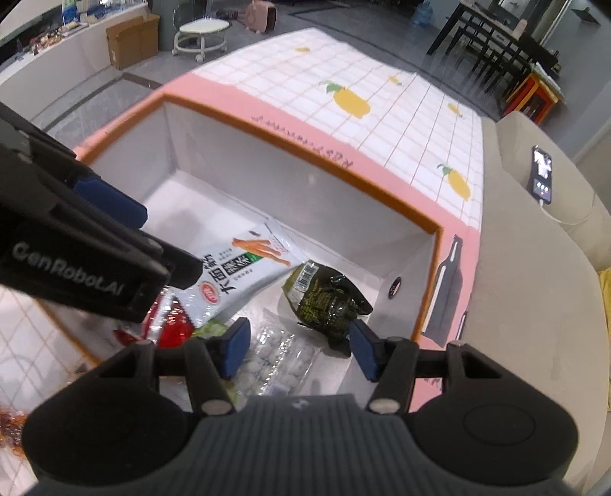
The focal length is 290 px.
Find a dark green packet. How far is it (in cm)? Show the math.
Location: (323, 298)
Endpoints: (309, 327), (350, 281)
Size in the image = sqrt((350 - 309)**2 + (327 - 281)**2) = 62 px
Physical size ~ 5.9 cm
Distance = focal length * physical size / size in the image = 290 * 5.9 / 62 = 27.6 cm
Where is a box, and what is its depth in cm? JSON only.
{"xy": [132, 40], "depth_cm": 94.8}
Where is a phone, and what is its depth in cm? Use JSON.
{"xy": [537, 193], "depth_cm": 52.2}
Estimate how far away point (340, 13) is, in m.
2.173
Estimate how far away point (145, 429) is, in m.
0.046
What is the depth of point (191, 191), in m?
0.311
